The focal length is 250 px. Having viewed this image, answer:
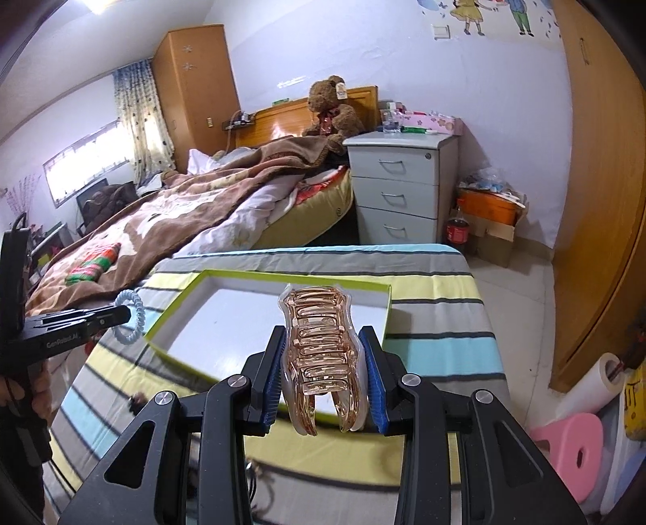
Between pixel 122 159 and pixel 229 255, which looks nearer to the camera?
pixel 229 255

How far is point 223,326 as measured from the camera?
11.72 inches

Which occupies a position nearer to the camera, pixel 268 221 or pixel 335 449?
pixel 335 449

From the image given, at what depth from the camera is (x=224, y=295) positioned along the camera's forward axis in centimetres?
35.0

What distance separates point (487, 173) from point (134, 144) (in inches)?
119.79

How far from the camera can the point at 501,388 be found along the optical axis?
0.167 metres

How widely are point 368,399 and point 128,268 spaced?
0.823 meters

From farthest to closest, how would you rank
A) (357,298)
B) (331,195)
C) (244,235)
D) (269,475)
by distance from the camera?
(331,195) → (244,235) → (357,298) → (269,475)

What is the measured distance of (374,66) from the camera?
1.029m

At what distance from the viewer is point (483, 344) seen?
21.0 cm

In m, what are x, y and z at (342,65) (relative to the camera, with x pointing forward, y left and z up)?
(1.136, -0.134, 1.269)

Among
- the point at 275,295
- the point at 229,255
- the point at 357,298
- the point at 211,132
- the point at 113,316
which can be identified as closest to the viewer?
the point at 113,316

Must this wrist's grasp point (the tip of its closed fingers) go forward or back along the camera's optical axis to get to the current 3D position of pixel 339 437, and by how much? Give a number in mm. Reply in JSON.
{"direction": "forward", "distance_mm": 43}

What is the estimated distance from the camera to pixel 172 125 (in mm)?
1907

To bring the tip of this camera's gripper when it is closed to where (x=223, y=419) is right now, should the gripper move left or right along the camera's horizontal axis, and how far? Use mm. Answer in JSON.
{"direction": "left", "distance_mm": 27}

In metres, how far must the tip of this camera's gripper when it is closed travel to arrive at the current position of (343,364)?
0.031

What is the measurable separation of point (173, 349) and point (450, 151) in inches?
44.94

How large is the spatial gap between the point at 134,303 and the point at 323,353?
0.208 m

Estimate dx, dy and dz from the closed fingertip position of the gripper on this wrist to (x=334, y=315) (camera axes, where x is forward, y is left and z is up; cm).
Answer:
(-1.2, -0.5, 1.6)

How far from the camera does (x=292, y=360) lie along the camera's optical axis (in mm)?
102

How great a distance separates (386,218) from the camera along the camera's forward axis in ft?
3.420

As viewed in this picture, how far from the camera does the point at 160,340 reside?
0.276 meters

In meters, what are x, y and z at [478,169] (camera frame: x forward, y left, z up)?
(1.007, -0.804, 0.522)

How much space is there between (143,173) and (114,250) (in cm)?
197.9

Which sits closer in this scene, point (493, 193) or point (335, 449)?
point (335, 449)

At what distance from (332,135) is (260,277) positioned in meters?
0.940

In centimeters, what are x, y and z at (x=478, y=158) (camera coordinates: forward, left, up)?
(98.0, -79.4, 56.9)
